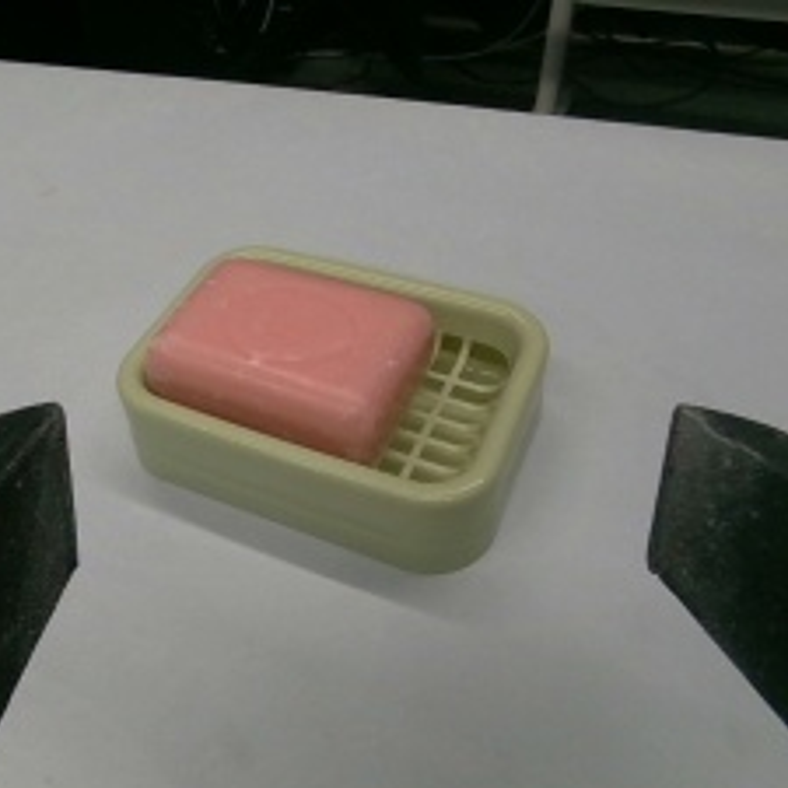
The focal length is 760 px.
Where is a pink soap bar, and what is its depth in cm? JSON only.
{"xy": [288, 351], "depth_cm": 22.2}
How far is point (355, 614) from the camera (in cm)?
21.4
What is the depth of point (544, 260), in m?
0.30
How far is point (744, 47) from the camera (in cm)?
164.5
